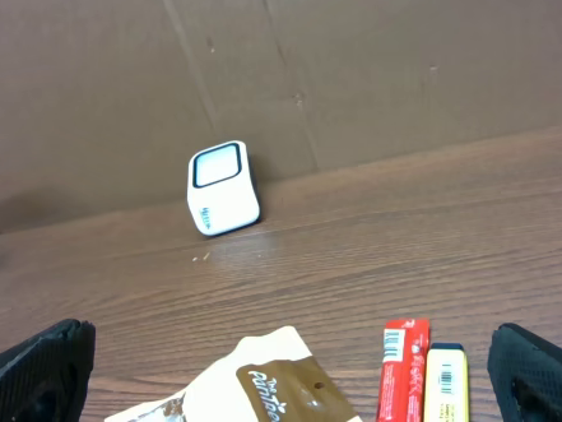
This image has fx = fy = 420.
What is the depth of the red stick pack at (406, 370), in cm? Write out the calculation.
Real size ≈ 2.8 cm
Opposite edges: (382, 368), (424, 372)
Size in pixels = sqrt((424 - 382)^2 + (372 - 368)^2) = 42 px
Distance from the camera = focal length * real size / size in pixels = 420 * 2.8 / 42 = 28.0 cm
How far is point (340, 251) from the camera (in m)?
0.441
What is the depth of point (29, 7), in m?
0.638
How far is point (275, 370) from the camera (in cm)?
30.3
